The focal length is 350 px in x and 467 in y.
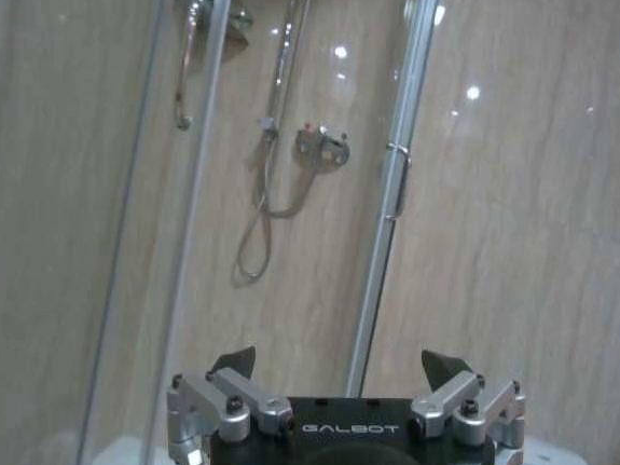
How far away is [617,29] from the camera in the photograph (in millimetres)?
1300

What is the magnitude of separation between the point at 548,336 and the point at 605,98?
71.8cm

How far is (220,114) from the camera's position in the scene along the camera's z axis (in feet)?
4.420

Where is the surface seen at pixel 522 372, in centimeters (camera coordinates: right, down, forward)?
(79.0, 39.0, 126.0)

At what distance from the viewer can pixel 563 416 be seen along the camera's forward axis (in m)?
1.312

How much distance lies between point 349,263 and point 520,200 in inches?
27.30

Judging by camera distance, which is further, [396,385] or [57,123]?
[396,385]

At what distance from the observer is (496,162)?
4.431 feet

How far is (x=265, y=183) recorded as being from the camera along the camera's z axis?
1417 millimetres

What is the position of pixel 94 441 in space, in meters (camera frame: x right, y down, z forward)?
(-0.396, 0.289, 0.652)

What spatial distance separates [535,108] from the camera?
133.2 centimetres

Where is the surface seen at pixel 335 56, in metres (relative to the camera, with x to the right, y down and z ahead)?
(0.107, -0.528, 1.408)

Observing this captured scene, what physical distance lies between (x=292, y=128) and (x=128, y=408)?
3.505ft

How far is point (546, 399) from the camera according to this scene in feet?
4.328

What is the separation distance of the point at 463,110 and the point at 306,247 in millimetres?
735

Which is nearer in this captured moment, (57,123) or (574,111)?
(57,123)

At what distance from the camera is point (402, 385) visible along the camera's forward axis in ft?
4.482

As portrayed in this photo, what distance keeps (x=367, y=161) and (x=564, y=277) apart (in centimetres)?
84.3

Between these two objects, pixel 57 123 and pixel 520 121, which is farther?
pixel 520 121

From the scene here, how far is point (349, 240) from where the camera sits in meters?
1.389

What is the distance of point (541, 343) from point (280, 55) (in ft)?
4.385
